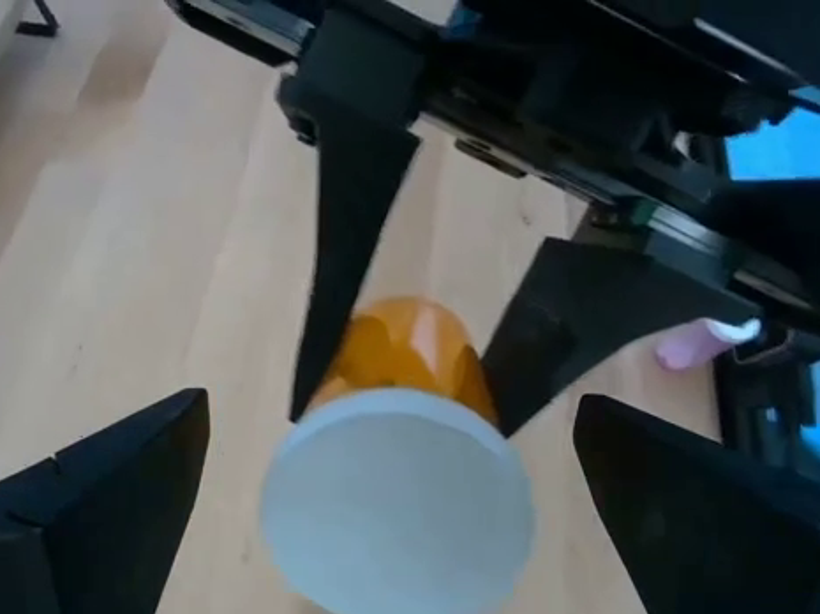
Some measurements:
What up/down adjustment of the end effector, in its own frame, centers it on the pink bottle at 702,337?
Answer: 6.4 centimetres down
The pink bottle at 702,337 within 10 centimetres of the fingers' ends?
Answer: no
